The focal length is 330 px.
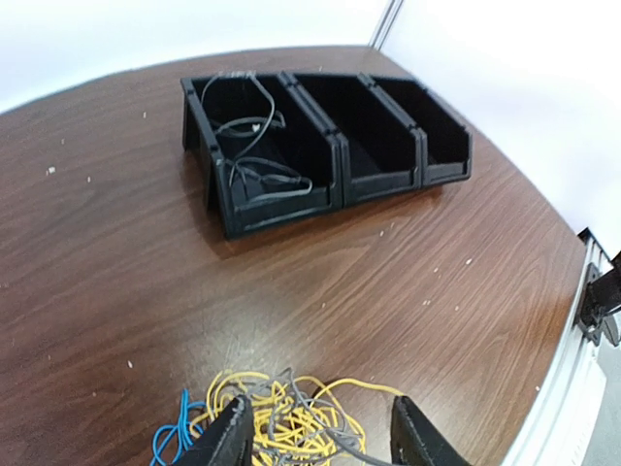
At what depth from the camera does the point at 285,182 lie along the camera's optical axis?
0.353m

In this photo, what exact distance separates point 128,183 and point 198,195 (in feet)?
0.257

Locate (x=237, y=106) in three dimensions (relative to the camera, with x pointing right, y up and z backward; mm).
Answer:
(-97, 161, -357)

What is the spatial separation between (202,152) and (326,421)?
0.854 ft

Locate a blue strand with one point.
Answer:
(181, 421)

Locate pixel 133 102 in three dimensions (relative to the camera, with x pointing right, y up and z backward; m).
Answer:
(-0.250, 0.189, -0.365)

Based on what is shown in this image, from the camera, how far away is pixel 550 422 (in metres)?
0.281

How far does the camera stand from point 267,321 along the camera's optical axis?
26.5 centimetres

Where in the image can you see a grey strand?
[348, 449]

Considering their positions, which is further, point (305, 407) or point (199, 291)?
point (199, 291)

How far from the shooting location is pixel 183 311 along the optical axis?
247 millimetres

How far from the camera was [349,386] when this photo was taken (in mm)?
253

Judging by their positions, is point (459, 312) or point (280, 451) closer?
point (280, 451)

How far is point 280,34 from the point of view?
1.884ft

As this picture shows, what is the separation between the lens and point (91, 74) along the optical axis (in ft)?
1.239

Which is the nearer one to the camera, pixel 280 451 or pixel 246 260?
pixel 280 451

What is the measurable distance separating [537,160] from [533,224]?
217 mm

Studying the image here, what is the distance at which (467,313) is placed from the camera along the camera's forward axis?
33.4 centimetres

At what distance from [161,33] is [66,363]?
0.494 m
